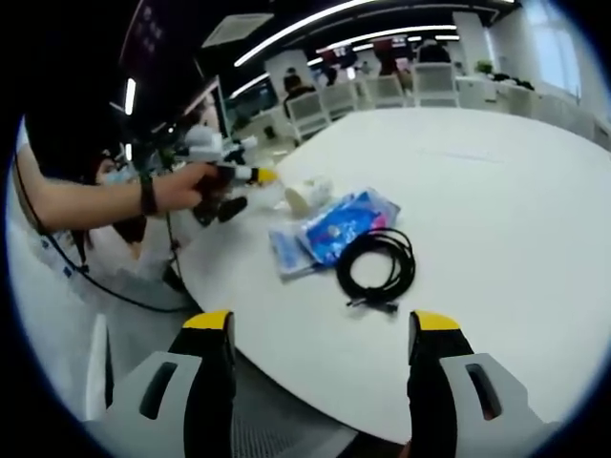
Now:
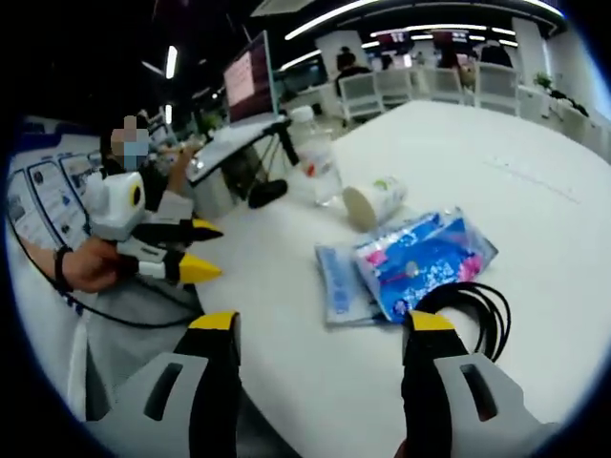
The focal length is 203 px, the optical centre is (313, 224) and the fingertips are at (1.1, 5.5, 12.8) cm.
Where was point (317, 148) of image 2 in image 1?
[264, 165]
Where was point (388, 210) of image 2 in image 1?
[317, 199]
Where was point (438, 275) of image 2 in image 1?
[354, 231]
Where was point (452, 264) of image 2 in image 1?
[365, 223]
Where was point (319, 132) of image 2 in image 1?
[272, 153]
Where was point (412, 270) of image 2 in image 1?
[335, 232]
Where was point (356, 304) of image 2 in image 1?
[300, 262]
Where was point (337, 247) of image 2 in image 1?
[284, 230]
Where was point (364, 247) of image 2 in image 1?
[302, 226]
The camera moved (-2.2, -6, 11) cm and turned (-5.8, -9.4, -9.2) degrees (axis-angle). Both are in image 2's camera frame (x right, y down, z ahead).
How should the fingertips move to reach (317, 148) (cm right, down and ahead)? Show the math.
Same point in image 1: (264, 165)
Lens distortion: small
Without the rotation = (264, 165) rotated by (5.8, 9.4, 9.2) degrees = (309, 139)
Disparity in y = 139 - 148 = -9 px, too small to triangulate
Depth by eye: about 29.6 cm
Right of the camera: about 0.5 cm
Down from the camera: about -11.7 cm
Offset = (right, down, depth) - fingertips = (0.5, -11.7, 29.6) - (1.1, 5.5, 12.8) = (-0.6, -17.2, 16.8) cm
Is that point where the fingertips would close? no
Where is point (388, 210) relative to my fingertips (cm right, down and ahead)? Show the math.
Same point in image 1: (317, 199)
Lens distortion: too large to triangulate
Depth by eye: about 26.6 cm
Right of the camera: about 10.3 cm
Down from the camera: about -2.0 cm
Offset = (right, down, depth) - fingertips = (10.3, -2.0, 26.6) - (1.1, 5.5, 12.8) = (9.2, -7.5, 13.8) cm
Is that point where the fingertips would close? no
